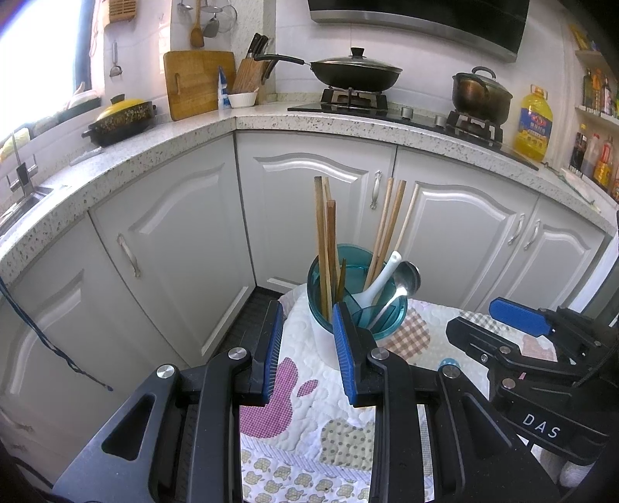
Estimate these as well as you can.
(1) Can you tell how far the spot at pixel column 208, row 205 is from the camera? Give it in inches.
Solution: 23.7 inches
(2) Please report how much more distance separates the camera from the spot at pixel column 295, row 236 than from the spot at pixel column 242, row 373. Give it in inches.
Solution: 27.9 inches
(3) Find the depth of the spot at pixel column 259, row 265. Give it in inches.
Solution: 37.1 inches
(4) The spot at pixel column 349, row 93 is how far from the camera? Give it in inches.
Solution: 24.1 inches
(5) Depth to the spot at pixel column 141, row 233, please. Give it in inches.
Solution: 15.7 inches
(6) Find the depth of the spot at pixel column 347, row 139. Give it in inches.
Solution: 20.8 inches
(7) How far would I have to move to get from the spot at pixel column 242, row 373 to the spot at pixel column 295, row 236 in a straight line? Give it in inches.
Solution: 28.1 inches
